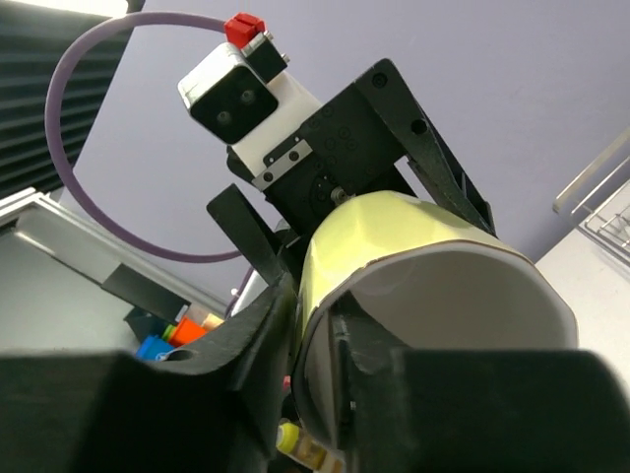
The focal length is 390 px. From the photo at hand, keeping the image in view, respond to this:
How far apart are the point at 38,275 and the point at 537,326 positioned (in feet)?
11.66

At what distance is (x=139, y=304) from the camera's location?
93.9 cm

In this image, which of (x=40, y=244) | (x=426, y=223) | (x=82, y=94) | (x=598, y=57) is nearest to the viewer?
(x=426, y=223)

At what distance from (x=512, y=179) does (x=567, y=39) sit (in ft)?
0.80

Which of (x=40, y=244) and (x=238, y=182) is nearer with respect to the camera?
(x=238, y=182)

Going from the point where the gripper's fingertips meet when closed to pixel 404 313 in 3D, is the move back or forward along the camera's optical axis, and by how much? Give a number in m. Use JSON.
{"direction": "forward", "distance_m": 0.024}

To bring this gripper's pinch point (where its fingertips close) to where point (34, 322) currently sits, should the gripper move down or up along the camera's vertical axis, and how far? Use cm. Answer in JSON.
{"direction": "down", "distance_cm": 59.2}

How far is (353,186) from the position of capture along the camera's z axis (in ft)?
0.74

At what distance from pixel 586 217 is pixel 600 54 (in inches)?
10.95

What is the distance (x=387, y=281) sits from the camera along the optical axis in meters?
0.17

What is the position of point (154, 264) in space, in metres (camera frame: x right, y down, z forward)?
(-0.376, 0.067, 0.860)

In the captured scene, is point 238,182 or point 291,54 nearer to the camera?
point 291,54

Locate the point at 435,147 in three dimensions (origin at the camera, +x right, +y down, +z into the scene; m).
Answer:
(0.054, -0.042, 0.185)

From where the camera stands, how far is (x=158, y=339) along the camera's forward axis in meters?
2.78

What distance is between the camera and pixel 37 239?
3.05m

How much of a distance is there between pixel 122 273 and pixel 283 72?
84.4 cm

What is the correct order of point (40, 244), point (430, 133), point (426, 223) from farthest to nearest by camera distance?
point (40, 244) > point (430, 133) > point (426, 223)

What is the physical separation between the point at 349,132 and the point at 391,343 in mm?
157

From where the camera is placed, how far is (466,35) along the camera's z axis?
64.0cm

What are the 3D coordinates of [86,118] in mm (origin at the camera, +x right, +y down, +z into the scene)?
(-1776, -869, 2877)

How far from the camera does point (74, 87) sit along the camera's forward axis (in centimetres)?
252.1

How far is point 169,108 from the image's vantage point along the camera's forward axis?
2.381 ft

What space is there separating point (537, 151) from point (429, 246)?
2.346 ft

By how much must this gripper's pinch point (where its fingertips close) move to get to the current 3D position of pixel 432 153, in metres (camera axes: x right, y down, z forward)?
(0.058, -0.057, 0.035)

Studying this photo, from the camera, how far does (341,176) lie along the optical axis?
8.85 inches

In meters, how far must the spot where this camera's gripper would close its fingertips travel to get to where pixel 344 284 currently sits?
0.04
